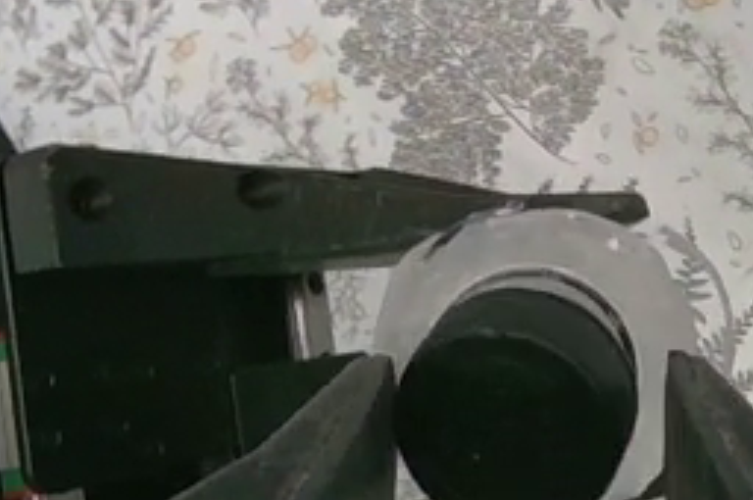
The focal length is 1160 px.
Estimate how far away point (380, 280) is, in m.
0.510
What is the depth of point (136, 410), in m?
0.220
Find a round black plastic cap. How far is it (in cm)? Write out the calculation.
Position in the image: (519, 395)
Edge pixels: (409, 362), (621, 456)
Span in the image = sqrt((621 - 409)**2 + (456 - 362)**2) = 232 px
Actual span ~ 3.0 cm
Distance from the camera = focal length * actual span / span in the image = 1160 * 3.0 / 232 = 15.0 cm
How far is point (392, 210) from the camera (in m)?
0.232
